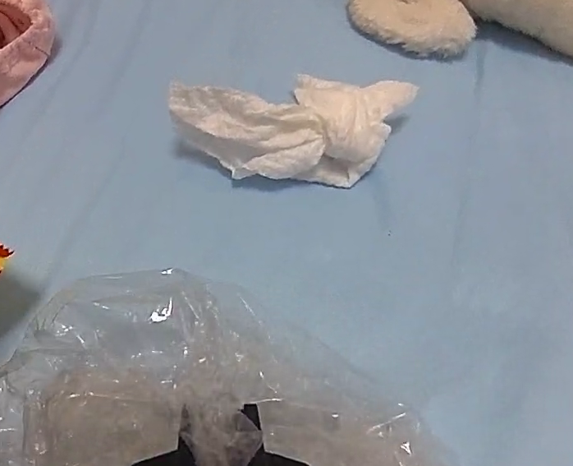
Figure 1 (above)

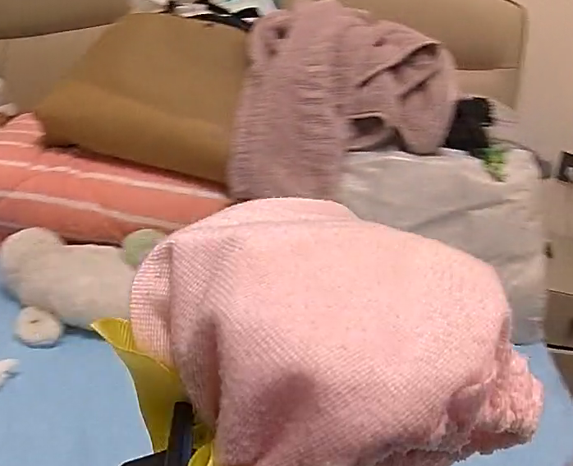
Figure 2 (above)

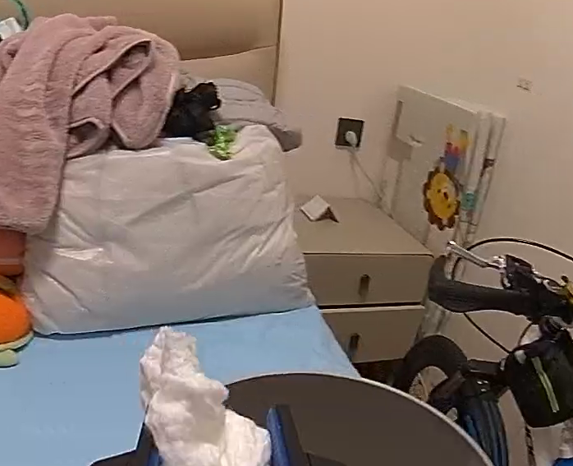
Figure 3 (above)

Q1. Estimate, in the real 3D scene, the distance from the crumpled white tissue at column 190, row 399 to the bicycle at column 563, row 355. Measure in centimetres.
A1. Roughly 76.7 cm in a straight line.

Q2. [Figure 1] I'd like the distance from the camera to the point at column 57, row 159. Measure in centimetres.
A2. 24.1 cm from the camera.

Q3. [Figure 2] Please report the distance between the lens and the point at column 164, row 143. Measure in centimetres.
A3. Maybe 74.6 cm.

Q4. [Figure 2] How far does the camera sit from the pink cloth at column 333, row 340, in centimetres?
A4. 8.5 cm or so.

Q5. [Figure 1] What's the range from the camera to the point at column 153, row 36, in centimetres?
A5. It's about 29.8 cm away.

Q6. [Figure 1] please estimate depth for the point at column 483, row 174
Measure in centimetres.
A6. The point at column 483, row 174 sits about 22.9 cm away.

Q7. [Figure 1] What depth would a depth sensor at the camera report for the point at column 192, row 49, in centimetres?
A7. That's 28.6 cm.

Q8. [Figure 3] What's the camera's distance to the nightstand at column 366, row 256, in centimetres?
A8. 130.3 cm.

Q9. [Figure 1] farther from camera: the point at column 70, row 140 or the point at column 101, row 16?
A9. My answer is the point at column 101, row 16.

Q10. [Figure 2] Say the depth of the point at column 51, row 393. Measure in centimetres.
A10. About 56.0 cm.

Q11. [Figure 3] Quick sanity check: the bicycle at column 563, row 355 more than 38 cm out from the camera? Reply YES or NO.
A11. YES

